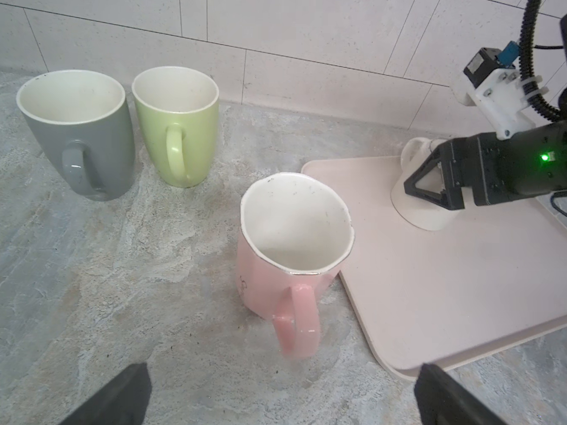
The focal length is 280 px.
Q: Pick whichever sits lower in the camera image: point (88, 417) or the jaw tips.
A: point (88, 417)
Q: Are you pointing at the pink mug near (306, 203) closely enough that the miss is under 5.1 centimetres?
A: yes
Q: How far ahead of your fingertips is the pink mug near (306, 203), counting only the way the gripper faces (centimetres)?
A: about 15.2 centimetres
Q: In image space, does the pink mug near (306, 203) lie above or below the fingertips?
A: above
